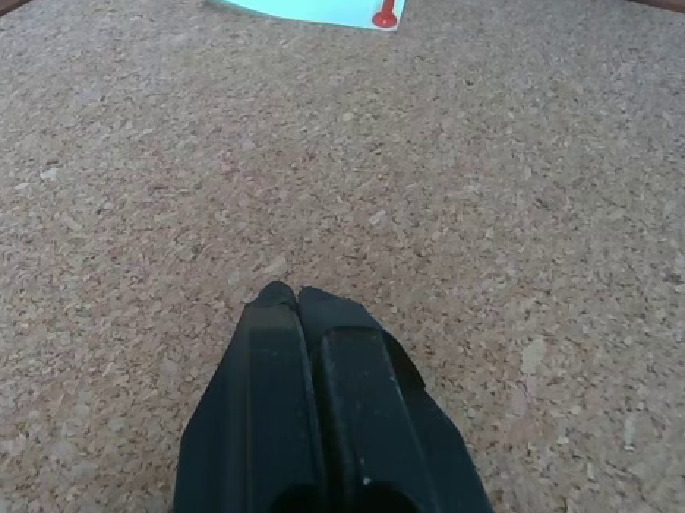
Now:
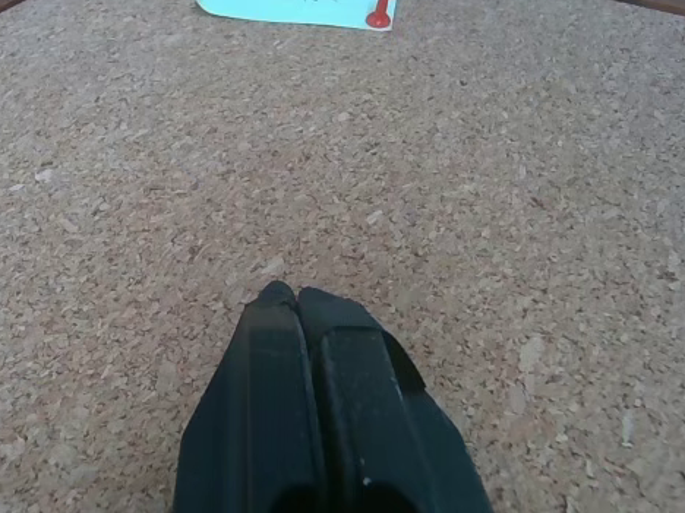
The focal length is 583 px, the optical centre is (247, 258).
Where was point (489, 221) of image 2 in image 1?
[493, 222]
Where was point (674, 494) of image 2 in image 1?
[675, 498]
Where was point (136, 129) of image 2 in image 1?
[141, 128]
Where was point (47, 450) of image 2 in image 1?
[48, 447]
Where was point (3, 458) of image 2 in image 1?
[5, 454]
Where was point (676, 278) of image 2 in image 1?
[682, 280]
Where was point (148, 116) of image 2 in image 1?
[153, 115]
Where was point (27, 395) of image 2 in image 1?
[29, 392]
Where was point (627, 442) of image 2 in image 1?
[629, 445]
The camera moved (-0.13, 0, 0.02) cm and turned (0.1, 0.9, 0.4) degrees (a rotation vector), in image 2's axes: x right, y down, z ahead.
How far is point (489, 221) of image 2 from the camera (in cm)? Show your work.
Match in image 1: (493, 222)
Lens distortion: small
Without the rotation = (493, 222) rotated by (-0.1, -0.9, -0.4) degrees = (482, 222)
Disparity in x = 482 - 489 = -7 px, too small to triangulate
Depth ≈ 12.6 cm
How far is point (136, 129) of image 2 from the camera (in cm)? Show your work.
Match in image 1: (141, 128)
Lens distortion: small
Without the rotation = (141, 128) rotated by (-0.1, -0.9, -0.4) degrees = (131, 129)
Disparity in x = 131 - 136 = -5 px, too small to triangulate
Depth ≈ 15.1 cm
